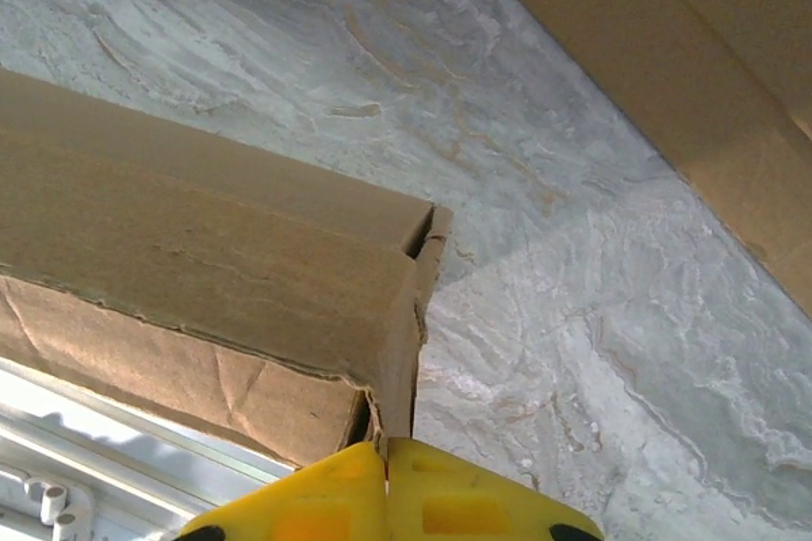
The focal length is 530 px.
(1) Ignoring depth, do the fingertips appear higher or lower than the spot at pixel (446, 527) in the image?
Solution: higher
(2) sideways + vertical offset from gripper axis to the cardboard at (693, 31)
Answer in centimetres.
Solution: 14 cm right, 7 cm up
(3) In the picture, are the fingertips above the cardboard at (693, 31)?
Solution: no
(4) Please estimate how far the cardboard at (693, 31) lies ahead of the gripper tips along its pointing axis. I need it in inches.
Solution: 7 in
